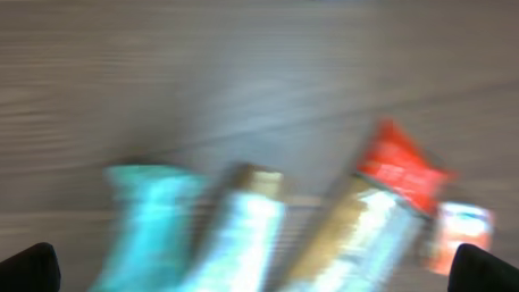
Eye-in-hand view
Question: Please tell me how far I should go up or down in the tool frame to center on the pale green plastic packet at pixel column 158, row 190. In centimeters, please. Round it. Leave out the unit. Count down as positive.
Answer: 12

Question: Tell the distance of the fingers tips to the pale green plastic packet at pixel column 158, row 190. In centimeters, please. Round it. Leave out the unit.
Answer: 26

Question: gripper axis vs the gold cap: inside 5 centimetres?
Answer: no

